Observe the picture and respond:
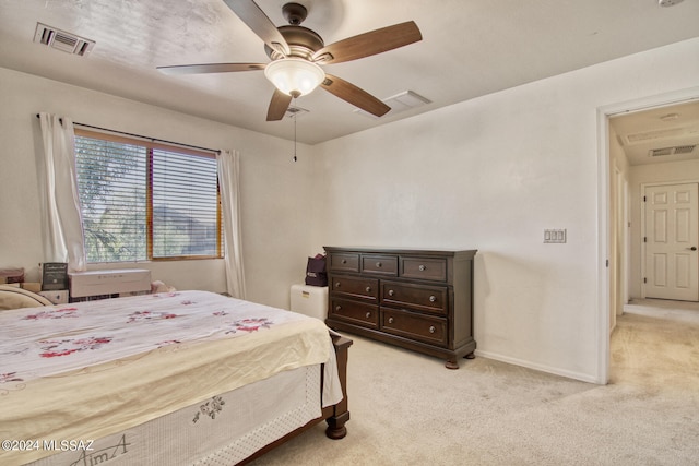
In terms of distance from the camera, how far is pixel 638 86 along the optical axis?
8.09 ft

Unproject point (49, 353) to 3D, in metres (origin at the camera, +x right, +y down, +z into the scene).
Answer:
(-1.22, 0.49, 1.34)

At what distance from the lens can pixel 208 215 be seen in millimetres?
3934

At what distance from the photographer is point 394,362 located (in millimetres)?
3016

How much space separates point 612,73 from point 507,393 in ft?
8.52

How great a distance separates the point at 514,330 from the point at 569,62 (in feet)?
7.53

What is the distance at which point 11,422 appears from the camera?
920 mm

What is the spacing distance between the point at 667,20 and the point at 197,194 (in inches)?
168

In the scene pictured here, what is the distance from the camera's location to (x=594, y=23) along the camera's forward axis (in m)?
2.10

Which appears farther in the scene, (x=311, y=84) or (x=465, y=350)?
(x=465, y=350)

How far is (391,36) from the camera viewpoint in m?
1.64

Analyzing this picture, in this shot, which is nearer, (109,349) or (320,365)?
(109,349)

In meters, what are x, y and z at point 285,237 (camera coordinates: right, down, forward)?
(-0.90, 0.06, 4.63)

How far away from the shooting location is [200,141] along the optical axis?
380 cm

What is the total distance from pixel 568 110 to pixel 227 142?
141 inches

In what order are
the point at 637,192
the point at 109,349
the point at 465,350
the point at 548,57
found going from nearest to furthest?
the point at 109,349 < the point at 548,57 < the point at 465,350 < the point at 637,192

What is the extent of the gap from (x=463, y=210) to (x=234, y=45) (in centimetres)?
251

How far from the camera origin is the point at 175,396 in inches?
49.3

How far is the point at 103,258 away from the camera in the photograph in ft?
10.3

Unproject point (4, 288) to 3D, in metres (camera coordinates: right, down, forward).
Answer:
(-2.45, 0.40, 2.33)

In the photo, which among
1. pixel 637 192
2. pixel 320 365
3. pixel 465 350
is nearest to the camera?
pixel 320 365

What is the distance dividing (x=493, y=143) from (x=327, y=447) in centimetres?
290

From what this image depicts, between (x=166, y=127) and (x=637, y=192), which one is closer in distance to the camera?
(x=166, y=127)
